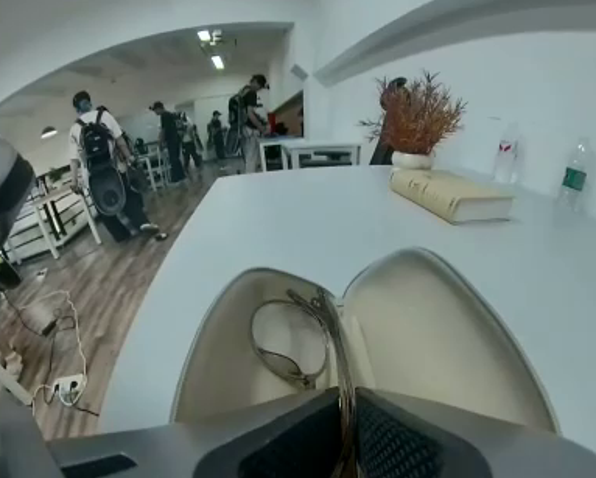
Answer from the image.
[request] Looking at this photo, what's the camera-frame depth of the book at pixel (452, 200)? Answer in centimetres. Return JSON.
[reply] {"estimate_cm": 31.6}
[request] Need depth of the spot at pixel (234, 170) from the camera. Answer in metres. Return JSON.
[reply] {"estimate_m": 4.192}
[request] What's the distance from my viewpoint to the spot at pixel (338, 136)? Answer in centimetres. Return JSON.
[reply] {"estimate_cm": 235.1}
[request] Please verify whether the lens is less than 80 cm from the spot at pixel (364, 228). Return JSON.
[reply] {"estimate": true}
